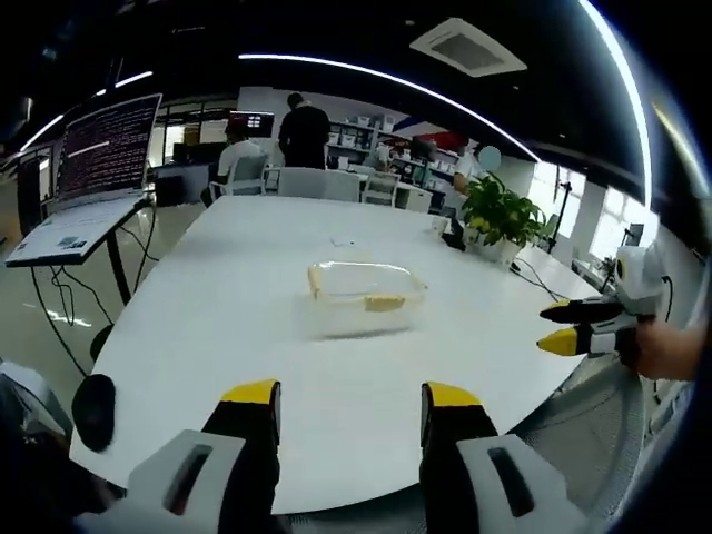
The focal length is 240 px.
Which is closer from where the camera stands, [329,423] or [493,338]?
[329,423]

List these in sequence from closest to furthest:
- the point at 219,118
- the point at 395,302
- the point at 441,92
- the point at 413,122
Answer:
the point at 395,302
the point at 441,92
the point at 219,118
the point at 413,122

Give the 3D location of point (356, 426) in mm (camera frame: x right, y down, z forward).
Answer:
(4, 160, 213)

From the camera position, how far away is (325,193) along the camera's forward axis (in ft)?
4.003

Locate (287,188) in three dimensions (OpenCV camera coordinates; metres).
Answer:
(-0.343, -0.455, 1.142)

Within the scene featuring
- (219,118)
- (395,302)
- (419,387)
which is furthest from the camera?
(219,118)

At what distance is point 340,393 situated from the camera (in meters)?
0.250

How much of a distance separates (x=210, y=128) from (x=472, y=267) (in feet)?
20.573

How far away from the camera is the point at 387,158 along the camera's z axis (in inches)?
180.31

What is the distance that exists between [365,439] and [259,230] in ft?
2.001

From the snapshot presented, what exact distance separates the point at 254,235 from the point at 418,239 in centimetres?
56.5

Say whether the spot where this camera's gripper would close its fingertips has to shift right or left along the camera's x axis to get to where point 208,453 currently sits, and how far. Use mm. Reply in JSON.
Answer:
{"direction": "left", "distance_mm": 40}

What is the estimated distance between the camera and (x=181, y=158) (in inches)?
145.83

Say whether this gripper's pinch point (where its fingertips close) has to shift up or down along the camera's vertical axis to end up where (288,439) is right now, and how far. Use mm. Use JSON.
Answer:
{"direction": "down", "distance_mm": 111}

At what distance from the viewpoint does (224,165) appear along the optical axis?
1.952 m

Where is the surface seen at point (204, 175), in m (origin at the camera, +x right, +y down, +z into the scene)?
(-2.724, -1.834, 3.390)

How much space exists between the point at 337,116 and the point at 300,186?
205.04 inches

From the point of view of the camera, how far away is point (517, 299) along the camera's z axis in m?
0.559

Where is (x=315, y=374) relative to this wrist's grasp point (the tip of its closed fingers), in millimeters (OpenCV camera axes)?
(-44, 70, 144)

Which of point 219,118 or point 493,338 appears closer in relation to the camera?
point 493,338

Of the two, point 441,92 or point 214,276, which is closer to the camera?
point 214,276

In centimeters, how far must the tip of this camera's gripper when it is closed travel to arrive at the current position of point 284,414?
14.6

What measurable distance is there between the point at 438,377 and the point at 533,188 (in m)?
7.027

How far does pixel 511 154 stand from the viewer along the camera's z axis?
205.18 inches

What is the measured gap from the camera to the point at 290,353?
0.948ft

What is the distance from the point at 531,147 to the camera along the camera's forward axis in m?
4.232

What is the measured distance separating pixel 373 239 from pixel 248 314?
49.7cm
